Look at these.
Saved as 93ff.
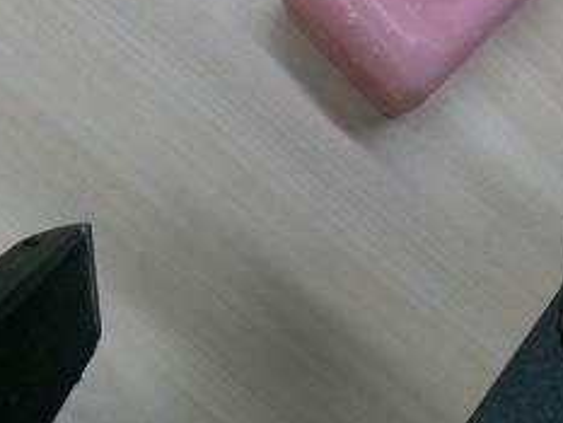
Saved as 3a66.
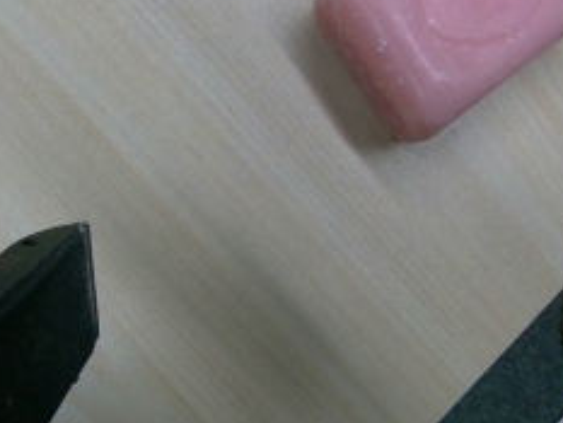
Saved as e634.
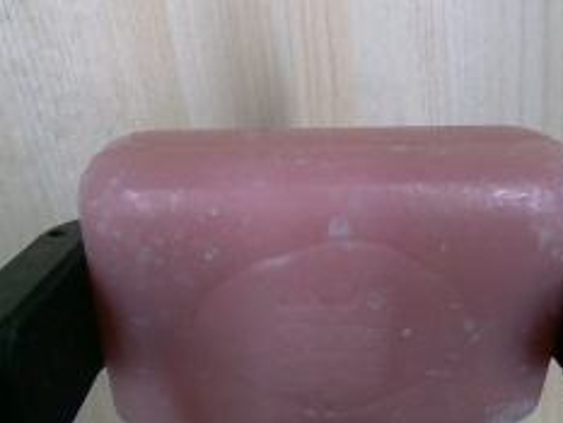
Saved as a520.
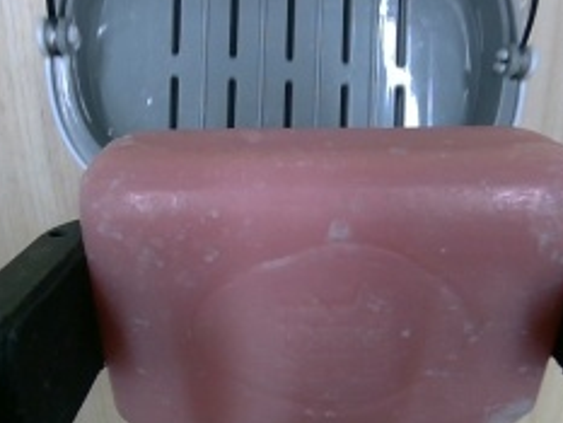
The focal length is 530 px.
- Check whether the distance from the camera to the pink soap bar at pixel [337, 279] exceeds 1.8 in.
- yes
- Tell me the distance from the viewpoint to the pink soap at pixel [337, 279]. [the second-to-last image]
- 3.0 in
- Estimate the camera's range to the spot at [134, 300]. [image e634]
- 3.2 in
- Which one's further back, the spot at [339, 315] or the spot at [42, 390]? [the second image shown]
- the spot at [339, 315]
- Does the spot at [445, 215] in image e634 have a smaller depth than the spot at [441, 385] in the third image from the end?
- yes
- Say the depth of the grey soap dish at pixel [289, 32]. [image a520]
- 6.2 in
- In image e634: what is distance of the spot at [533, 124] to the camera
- 7.1 in
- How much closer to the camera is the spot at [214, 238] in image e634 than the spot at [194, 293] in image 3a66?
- 3.4 in
